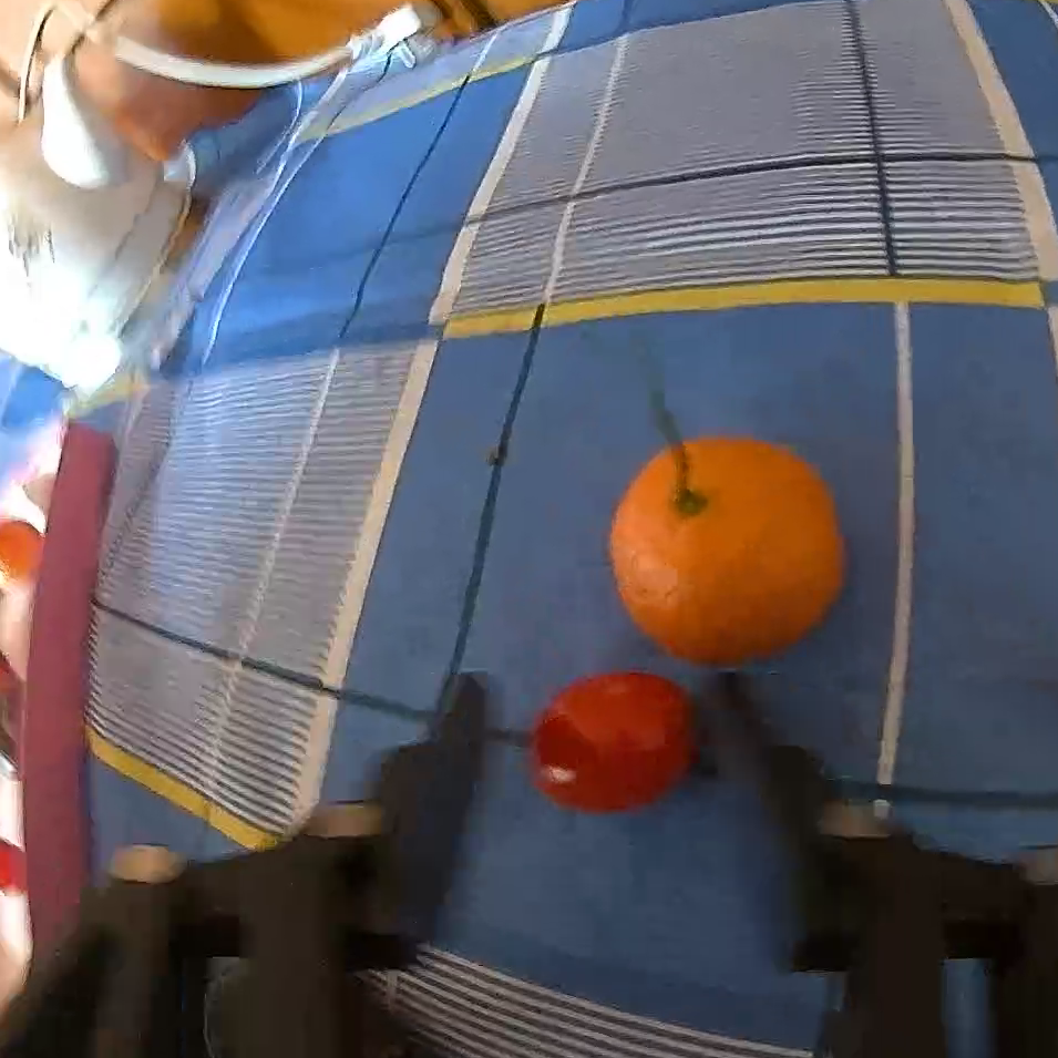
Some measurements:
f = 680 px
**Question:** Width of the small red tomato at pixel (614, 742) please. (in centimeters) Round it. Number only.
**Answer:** 3

